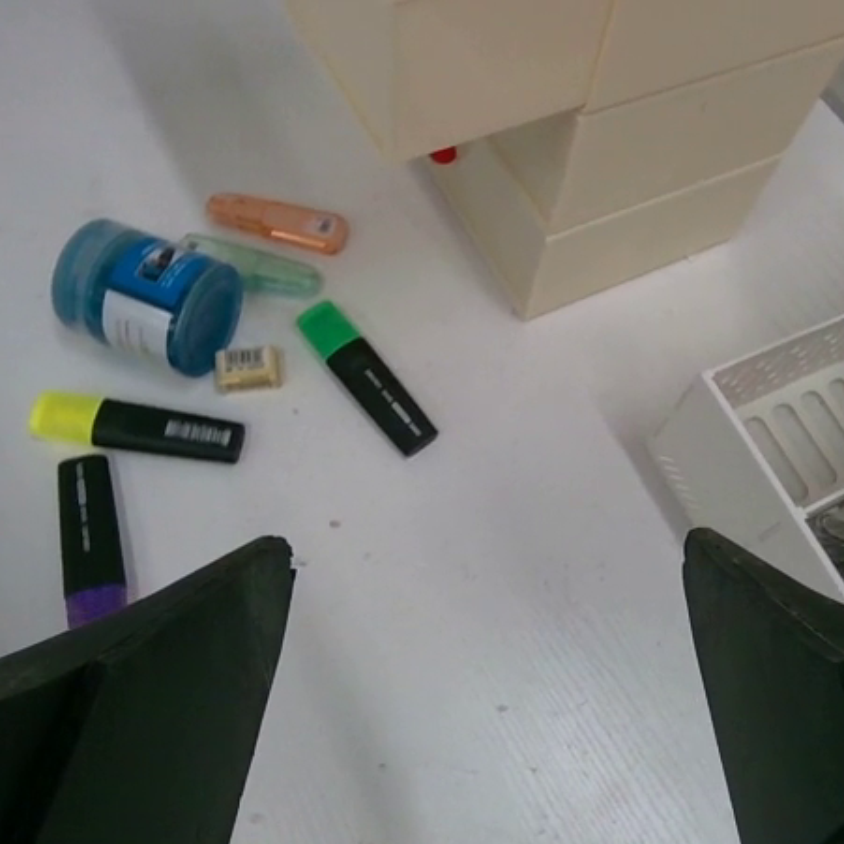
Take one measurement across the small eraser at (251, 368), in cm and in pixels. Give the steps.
True span ≈ 3.6 cm
Edge pixels: (215, 371), (282, 367)
Span in the image = √((282 − 215)² + (371 − 367)²) = 67 px
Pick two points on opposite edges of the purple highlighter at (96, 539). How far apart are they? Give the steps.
True span ≈ 2.6 cm
Edge pixels: (62, 543), (118, 538)
Span in the image = √((118 − 62)² + (543 − 538)²) = 56 px
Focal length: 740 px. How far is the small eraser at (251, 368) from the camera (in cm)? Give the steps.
Distance = focal length × true span ÷ span in the image = 740 × 3.6 ÷ 67 = 39.8 cm
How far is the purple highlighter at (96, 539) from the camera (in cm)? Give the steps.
Distance = focal length × true span ÷ span in the image = 740 × 2.6 ÷ 56 = 34.4 cm
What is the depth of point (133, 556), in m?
0.371
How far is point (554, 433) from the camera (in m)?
0.434
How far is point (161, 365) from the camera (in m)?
0.413
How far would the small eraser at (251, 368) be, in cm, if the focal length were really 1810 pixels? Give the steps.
Distance = focal length × true span ÷ span in the image = 1810 × 3.6 ÷ 67 = 97.3 cm
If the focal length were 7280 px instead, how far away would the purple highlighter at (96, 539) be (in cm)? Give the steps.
Distance = focal length × true span ÷ span in the image = 7280 × 2.6 ÷ 56 = 338.0 cm
